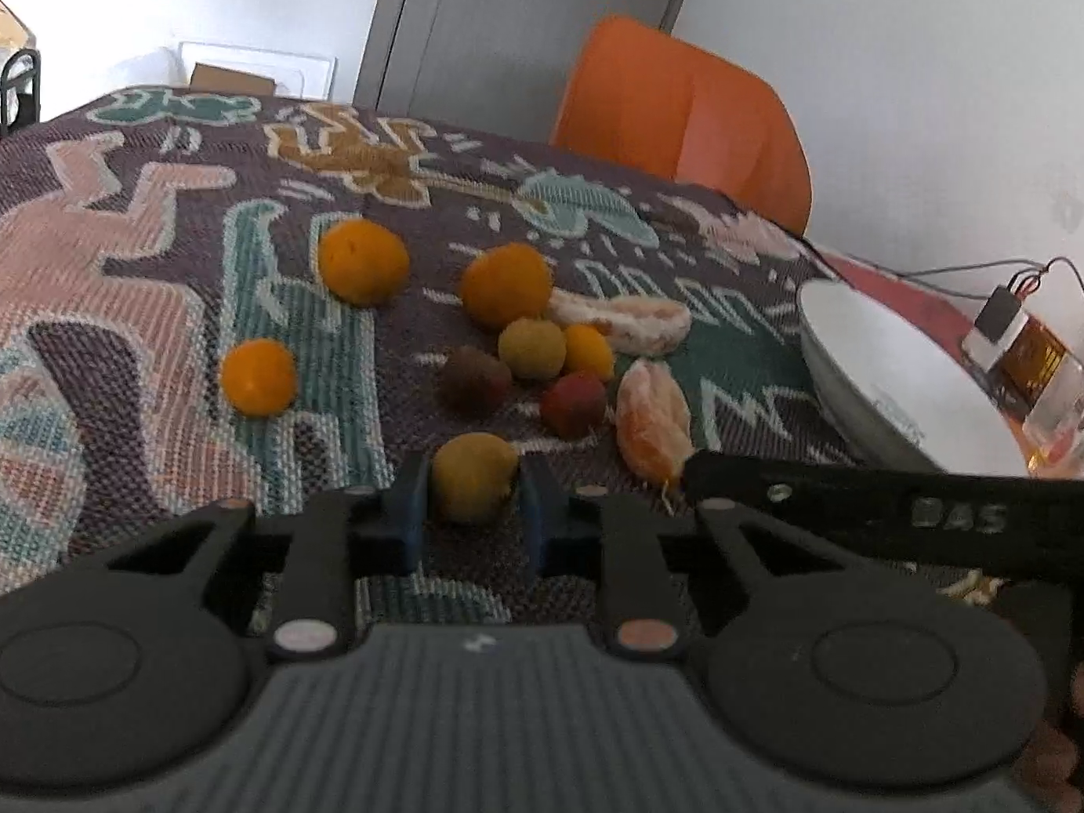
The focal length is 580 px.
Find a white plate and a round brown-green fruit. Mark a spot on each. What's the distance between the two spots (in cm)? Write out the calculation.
White plate: pixel (908, 403), depth ≈ 31.9 cm
Round brown-green fruit: pixel (473, 470), depth ≈ 13.6 cm
Gap across the image ≈ 29.9 cm
Depth gap = 31.9 - 13.6 = 18.3 cm
Total distance = √(gap across the image² + depth gap²) = √(29.9² + 18.3²) = 35.1 cm
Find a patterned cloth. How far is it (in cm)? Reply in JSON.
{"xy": [46, 328], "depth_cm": 16.9}
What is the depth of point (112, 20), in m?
1.234
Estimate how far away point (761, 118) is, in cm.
81.3
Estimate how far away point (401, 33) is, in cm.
147.6
